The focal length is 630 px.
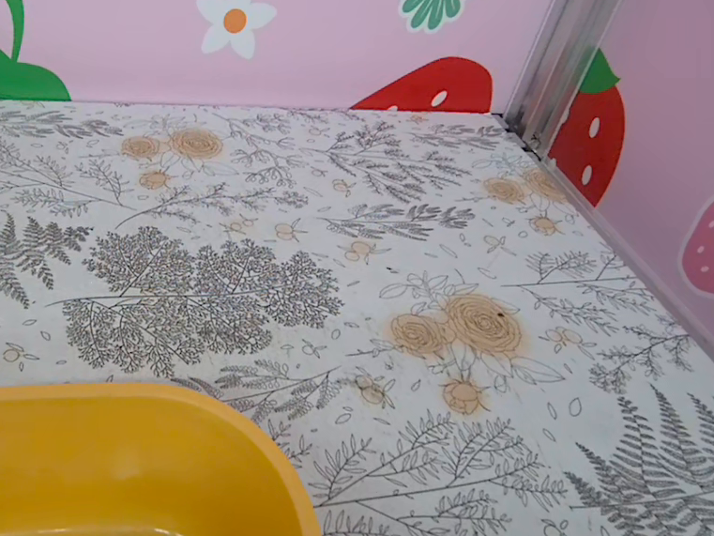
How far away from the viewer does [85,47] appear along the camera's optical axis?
458mm

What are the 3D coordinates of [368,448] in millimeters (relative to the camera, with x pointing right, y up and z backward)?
(1, -75, -299)

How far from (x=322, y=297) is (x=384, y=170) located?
0.478 feet

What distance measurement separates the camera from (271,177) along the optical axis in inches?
17.14

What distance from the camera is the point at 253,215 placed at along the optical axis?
15.75 inches

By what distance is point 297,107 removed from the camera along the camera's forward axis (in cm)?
55.6

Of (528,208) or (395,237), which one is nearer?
(395,237)

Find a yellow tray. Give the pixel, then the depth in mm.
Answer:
(65, 399), 194 mm

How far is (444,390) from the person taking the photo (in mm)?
338

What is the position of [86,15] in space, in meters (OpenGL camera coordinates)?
(-0.206, 0.183, -0.444)

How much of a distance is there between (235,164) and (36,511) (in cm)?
27.1

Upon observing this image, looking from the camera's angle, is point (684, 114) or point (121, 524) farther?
point (684, 114)

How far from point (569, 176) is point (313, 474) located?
417mm

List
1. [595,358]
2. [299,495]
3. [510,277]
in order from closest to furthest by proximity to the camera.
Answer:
1. [299,495]
2. [595,358]
3. [510,277]

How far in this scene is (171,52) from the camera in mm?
485

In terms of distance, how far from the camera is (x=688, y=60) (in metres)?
0.504

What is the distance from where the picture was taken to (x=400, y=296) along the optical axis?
0.381m

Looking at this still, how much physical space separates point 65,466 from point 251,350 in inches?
4.88
